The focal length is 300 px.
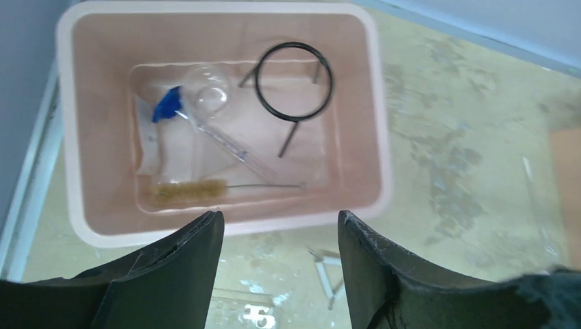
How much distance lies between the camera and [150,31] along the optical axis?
0.940 ft

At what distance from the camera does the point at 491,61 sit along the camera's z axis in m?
0.482

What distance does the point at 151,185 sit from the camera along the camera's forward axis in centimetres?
37.3

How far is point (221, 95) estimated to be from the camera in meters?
0.403

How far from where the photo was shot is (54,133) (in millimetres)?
385

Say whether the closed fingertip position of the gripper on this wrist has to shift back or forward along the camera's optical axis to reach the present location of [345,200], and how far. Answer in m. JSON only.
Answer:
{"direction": "forward", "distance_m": 0.185}

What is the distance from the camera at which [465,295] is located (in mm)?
42

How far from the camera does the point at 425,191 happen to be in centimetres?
45.4

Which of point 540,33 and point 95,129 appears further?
point 540,33

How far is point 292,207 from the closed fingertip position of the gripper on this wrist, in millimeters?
260

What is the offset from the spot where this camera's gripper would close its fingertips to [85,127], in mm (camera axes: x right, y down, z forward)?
(-180, -61, 114)

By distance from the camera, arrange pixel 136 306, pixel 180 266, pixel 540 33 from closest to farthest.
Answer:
pixel 136 306 < pixel 180 266 < pixel 540 33

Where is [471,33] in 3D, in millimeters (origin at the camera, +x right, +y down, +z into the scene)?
(290, -219, 478)

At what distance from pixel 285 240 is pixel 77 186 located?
256 millimetres

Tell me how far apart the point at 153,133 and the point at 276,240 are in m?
0.214

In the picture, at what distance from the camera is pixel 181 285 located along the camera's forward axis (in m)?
0.092

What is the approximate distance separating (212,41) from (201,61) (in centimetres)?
5.3

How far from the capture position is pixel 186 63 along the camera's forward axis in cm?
36.5

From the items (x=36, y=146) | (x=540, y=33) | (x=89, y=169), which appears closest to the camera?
(x=89, y=169)

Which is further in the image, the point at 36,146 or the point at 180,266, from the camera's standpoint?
the point at 36,146

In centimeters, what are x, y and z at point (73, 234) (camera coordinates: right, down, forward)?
(-28.3, 8.6, 37.2)

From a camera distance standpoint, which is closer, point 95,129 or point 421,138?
point 95,129

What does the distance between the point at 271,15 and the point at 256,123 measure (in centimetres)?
16.0

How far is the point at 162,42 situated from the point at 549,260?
0.658 metres

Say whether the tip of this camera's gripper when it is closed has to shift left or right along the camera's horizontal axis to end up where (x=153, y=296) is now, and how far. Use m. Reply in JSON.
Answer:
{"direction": "left", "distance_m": 0.028}

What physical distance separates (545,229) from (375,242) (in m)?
0.557

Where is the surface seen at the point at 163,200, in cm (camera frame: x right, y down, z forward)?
(-16.9, 4.3, 37.7)
